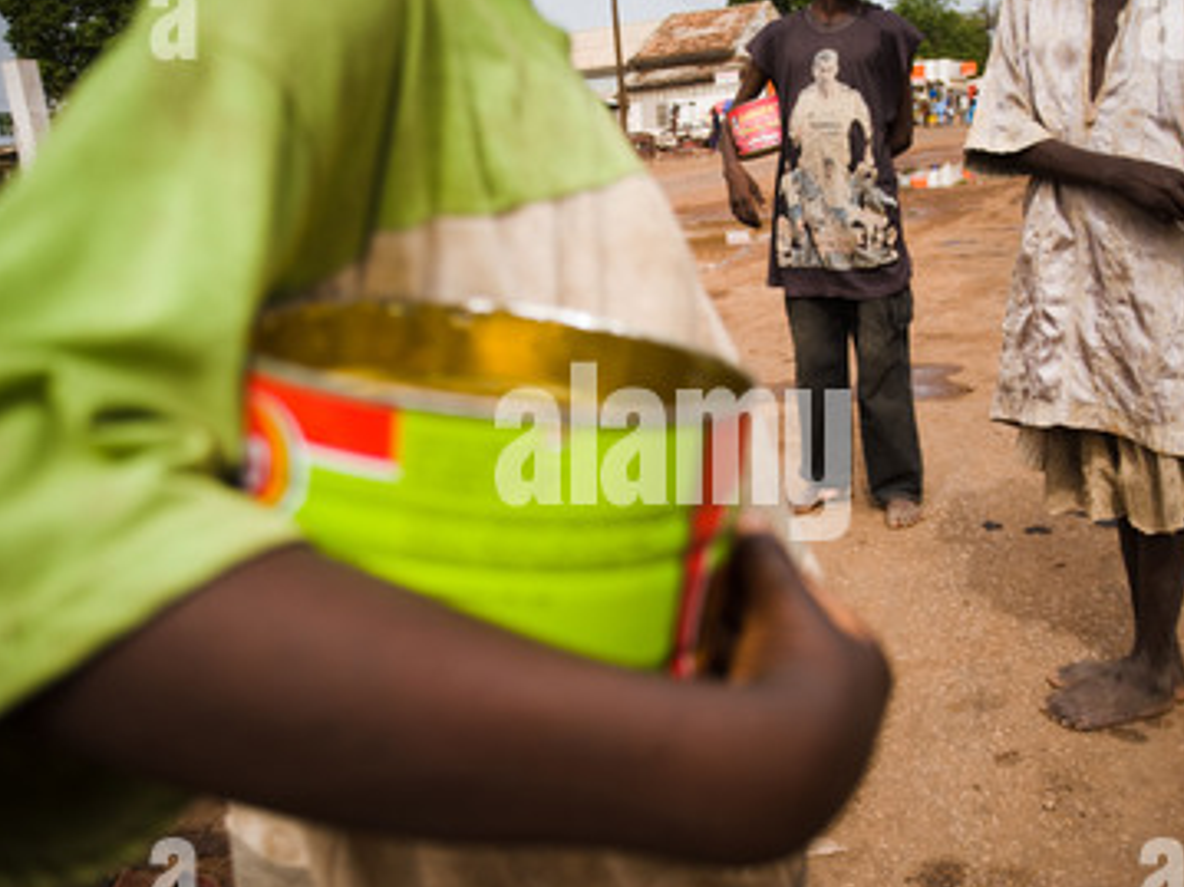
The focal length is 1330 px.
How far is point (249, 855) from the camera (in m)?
0.779
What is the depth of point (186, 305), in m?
0.495
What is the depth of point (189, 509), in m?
0.489
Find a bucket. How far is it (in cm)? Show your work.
Pixel: (506, 463)
Edges: (249, 384), (730, 542)
Size in the image = sqrt((730 - 249)**2 + (542 - 384)**2) = 506 px
Physical size ~ 20.4 cm
Depth = focal length * physical size / size in the image = 1330 * 20.4 / 506 = 53.6 cm
